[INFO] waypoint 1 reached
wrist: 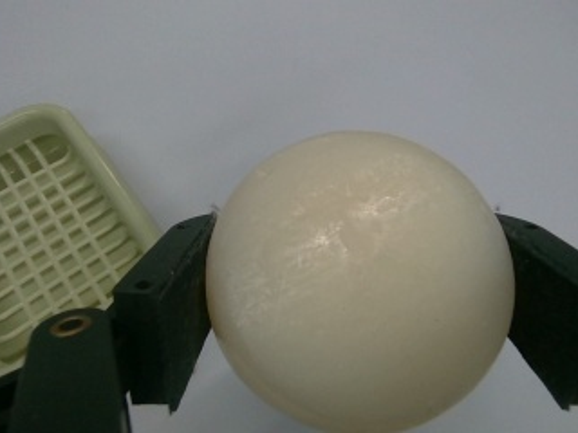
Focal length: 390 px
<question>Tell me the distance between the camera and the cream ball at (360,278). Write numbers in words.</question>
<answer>seven centimetres</answer>
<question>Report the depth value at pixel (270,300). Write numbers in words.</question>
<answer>seven centimetres</answer>
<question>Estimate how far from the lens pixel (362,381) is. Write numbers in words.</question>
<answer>seven centimetres</answer>
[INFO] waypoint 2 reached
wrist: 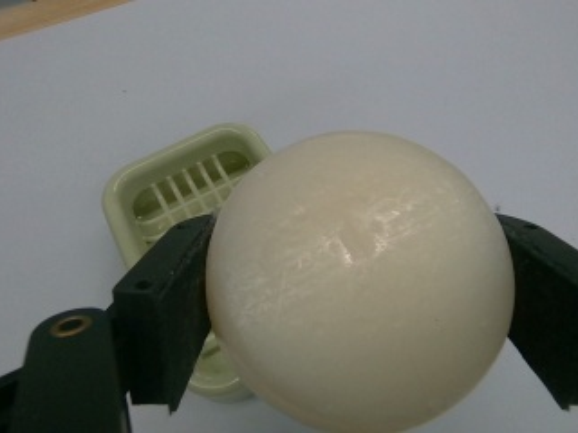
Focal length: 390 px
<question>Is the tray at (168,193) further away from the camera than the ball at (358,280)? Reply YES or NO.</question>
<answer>YES</answer>
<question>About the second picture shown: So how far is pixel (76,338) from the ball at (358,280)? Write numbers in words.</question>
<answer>five centimetres</answer>
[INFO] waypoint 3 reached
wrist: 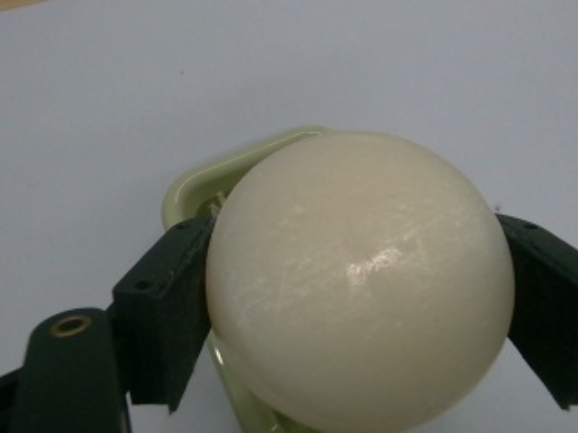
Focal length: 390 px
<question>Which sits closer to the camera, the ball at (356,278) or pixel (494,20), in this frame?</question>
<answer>the ball at (356,278)</answer>
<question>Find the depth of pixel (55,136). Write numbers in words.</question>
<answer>twenty-one centimetres</answer>
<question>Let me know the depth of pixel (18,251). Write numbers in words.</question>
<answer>nineteen centimetres</answer>
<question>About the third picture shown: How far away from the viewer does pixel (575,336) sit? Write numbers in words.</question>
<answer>seven centimetres</answer>
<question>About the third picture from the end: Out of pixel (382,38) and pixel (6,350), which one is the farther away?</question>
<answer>pixel (382,38)</answer>
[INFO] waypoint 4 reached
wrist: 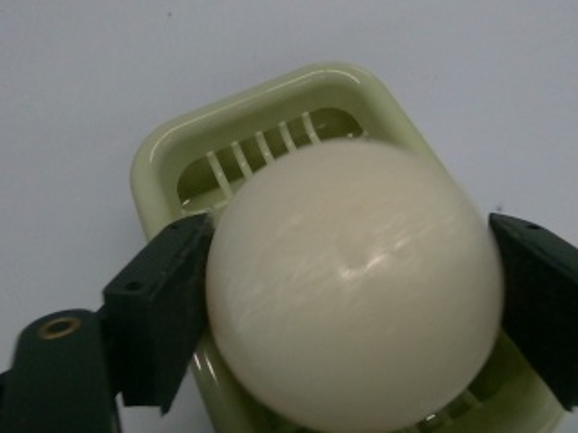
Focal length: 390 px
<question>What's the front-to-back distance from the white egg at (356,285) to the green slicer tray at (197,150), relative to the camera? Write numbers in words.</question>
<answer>six centimetres</answer>
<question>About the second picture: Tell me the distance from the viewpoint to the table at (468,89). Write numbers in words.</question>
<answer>twenty-six centimetres</answer>
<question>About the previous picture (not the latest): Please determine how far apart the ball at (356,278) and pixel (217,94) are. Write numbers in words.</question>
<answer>eighteen centimetres</answer>
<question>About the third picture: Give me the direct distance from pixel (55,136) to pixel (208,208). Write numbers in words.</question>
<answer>ten centimetres</answer>
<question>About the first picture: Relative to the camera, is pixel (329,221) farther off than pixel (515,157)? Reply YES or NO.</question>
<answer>NO</answer>
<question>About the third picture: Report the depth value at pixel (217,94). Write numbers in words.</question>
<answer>twenty-two centimetres</answer>
